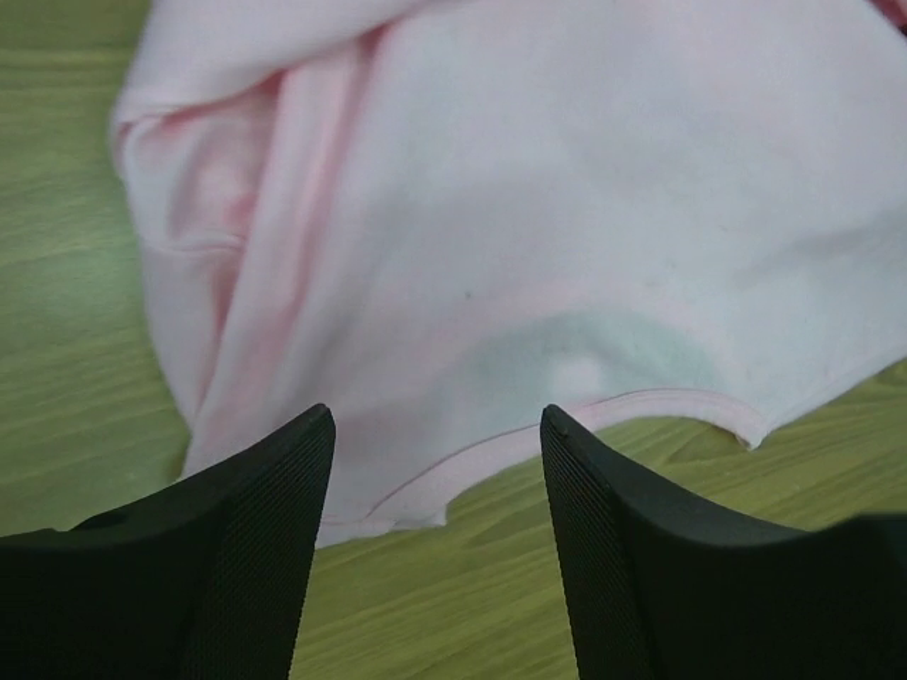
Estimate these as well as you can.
**Question:** In the direction the gripper is pointing, how far off is the light pink fabric t-shirt @ [432, 218]?
**Answer:** Roughly 0.087 meters.

